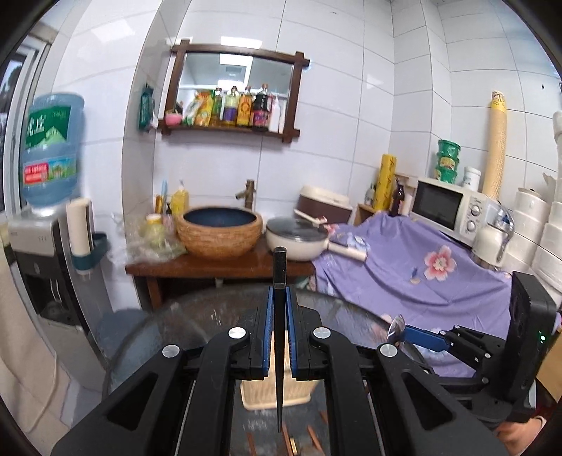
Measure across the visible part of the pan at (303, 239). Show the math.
True size ≈ 38.8 cm
Edges: (265, 235), (354, 248)
Size in pixels = √((354 − 265)² + (248 − 235)²) = 90 px
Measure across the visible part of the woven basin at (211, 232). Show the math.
True size ≈ 35.1 cm
Edges: (177, 231), (261, 234)
Size in pixels = √((261 − 177)² + (234 − 231)²) = 84 px
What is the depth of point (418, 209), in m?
1.002
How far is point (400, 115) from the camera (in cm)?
114.1
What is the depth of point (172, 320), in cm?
49.5
